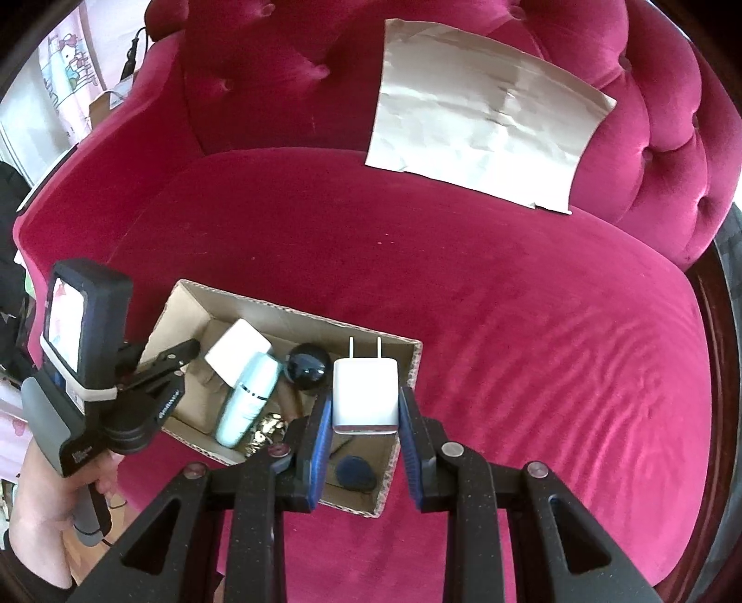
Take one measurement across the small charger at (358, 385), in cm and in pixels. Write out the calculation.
Actual size ≈ 2.6 cm
Opposite edges: (333, 385), (398, 385)
Size in pixels = 398 - 333 = 65 px
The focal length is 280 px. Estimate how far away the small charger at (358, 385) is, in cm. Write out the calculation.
Depth = focal length * actual size / size in pixels = 280 * 2.6 / 65 = 11.2 cm
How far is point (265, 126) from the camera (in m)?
0.420
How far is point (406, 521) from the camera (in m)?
0.178
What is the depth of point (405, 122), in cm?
33.2
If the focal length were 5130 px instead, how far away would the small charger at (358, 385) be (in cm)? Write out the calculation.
Depth = focal length * actual size / size in pixels = 5130 * 2.6 / 65 = 205.2 cm
